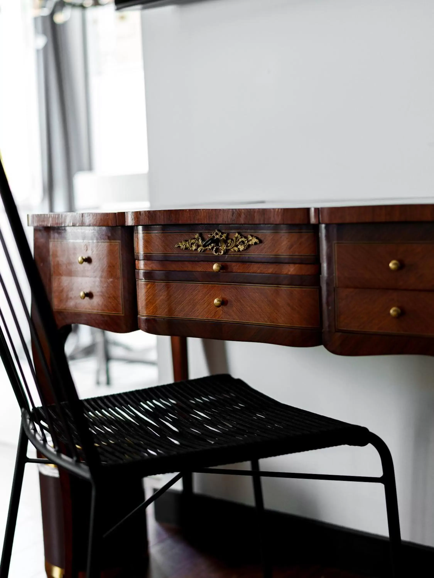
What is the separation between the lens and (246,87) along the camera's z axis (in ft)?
5.10

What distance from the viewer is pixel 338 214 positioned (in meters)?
1.01

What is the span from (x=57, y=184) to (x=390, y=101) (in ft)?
7.69

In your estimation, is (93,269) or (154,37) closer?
(93,269)

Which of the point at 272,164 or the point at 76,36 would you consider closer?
the point at 272,164

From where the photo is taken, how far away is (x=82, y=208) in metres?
3.15

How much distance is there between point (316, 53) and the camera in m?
1.45

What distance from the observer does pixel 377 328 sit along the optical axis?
40.4 inches

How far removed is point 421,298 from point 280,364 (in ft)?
2.11

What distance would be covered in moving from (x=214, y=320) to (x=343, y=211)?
1.02ft

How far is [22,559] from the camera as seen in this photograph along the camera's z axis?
1621 millimetres

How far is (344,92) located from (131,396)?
76cm

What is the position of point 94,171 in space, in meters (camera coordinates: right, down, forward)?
(-0.62, -0.60, 3.52)

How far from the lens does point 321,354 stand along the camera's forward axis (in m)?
1.52

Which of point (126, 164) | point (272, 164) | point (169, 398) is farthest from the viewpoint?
point (126, 164)

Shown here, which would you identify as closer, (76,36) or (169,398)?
(169,398)

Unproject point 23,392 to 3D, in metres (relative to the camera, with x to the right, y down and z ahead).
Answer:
(-0.30, 0.16, 1.08)

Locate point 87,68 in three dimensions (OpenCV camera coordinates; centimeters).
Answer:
(-65, -111, 345)

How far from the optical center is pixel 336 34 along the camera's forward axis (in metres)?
1.42

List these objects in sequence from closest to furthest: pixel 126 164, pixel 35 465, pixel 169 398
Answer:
pixel 169 398
pixel 35 465
pixel 126 164

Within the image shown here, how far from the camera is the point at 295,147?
150 centimetres

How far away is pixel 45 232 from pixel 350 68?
709mm

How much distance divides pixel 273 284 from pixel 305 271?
0.06 meters
